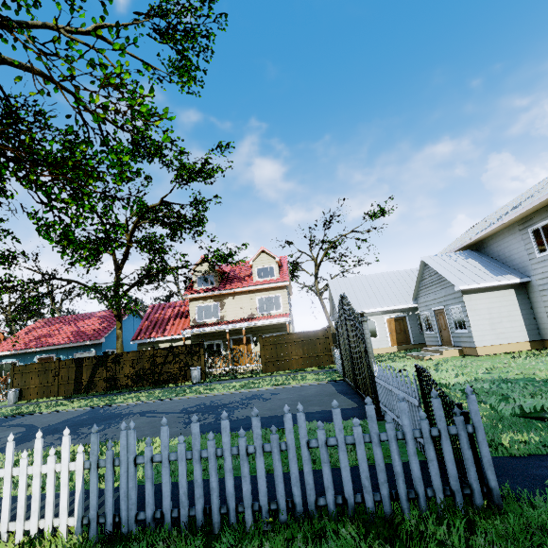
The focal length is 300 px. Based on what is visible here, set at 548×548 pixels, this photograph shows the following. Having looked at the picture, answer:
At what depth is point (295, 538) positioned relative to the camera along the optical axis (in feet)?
10.2

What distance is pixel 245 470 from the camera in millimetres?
3435

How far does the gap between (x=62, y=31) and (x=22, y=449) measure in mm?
17853

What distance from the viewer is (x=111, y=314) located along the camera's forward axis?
29.6 meters

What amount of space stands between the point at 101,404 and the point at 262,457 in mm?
15224

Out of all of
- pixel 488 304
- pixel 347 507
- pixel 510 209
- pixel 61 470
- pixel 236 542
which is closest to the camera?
pixel 236 542

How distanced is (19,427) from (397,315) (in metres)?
22.7

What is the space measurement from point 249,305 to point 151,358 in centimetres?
803

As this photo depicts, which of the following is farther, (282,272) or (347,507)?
(282,272)

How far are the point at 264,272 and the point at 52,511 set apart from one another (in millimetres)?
21274

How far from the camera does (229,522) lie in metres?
3.35

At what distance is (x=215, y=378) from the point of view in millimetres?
19069

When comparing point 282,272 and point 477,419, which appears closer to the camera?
point 477,419

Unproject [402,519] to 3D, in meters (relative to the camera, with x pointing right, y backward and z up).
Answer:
(1.35, -3.22, -2.59)

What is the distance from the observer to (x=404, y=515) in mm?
3071

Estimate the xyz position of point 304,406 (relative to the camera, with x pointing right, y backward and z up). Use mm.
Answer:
(957, -9554, -4174)

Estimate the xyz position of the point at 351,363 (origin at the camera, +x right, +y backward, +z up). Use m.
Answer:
(2.76, -10.79, -3.17)

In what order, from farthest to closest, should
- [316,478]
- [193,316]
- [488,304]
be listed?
[193,316], [488,304], [316,478]

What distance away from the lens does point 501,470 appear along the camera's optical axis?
4047mm

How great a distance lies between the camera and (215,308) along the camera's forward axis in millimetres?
24315

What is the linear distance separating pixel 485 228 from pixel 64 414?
23399 millimetres

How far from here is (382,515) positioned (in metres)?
3.33
